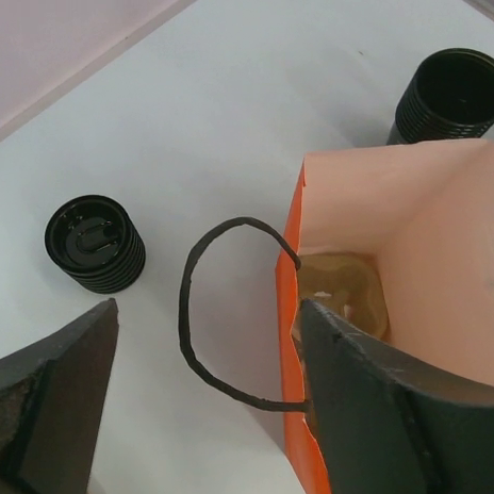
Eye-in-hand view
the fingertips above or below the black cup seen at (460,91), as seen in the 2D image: Below.
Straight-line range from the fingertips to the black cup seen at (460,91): 42.8 cm.
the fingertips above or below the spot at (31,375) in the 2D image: Above.
